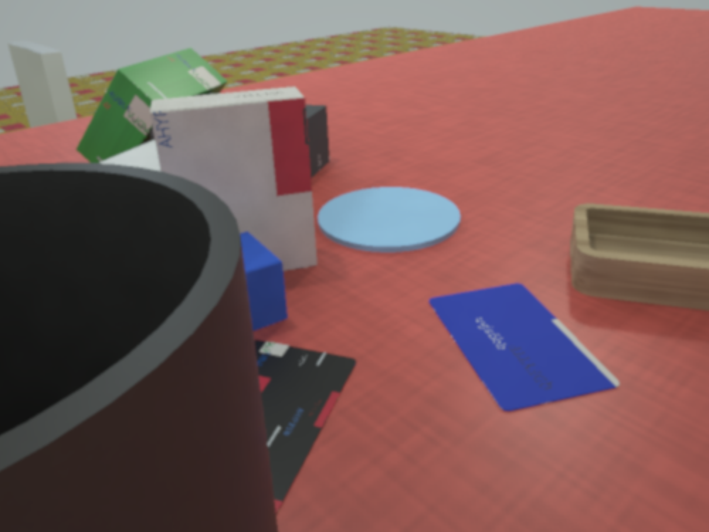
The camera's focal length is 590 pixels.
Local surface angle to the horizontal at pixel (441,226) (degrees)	1
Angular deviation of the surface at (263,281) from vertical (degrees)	0
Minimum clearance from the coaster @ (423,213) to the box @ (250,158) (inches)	0.6
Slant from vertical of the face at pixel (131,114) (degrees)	0
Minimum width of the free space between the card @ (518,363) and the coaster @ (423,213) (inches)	2.1
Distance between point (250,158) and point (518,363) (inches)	6.5
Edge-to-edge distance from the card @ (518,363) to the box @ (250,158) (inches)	2.9
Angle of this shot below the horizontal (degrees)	29
